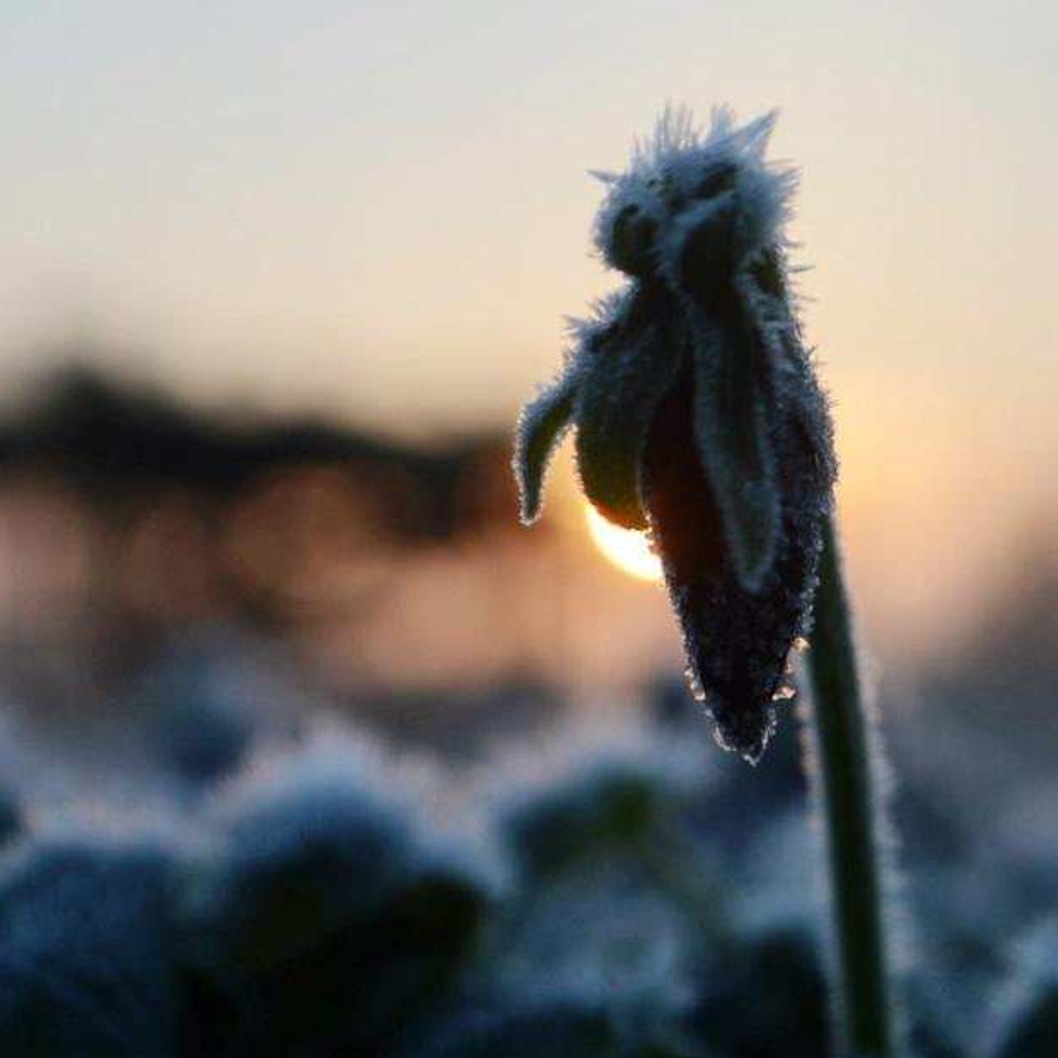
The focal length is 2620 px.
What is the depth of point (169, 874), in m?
0.24
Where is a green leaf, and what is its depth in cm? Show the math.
Position in the image: (625, 401)
Endpoints: (604, 516), (647, 287)
Size in pixels = sqrt((647 - 604)^2 + (516 - 287)^2) = 233 px
Real size: about 1.5 cm
Depth = focal length * real size / size in pixels = 2620 * 1.5 / 233 = 16.9 cm
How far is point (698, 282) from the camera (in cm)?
16.7
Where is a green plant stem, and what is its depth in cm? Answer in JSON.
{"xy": [848, 816], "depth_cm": 19.9}
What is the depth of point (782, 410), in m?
0.17
